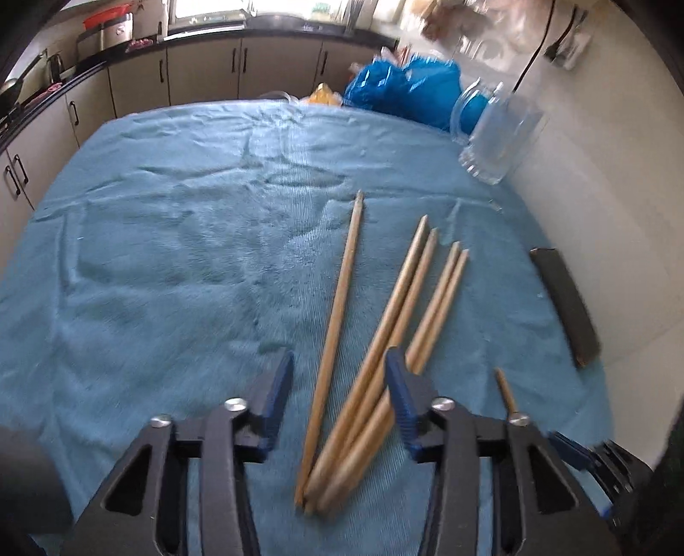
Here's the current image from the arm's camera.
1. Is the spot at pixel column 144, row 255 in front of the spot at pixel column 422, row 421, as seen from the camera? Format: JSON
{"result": false}
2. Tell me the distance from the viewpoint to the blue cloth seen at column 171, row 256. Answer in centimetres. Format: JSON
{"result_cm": 16.0}
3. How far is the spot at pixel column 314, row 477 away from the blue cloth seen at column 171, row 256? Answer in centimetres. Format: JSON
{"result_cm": 16.9}
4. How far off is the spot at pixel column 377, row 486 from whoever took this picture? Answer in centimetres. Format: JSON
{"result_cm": 11.6}
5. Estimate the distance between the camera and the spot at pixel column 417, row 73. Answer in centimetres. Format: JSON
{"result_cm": 43.8}
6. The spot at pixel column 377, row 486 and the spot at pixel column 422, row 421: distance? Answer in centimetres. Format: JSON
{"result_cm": 8.5}
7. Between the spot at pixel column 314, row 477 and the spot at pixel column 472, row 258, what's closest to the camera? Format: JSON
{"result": "spot at pixel column 314, row 477"}
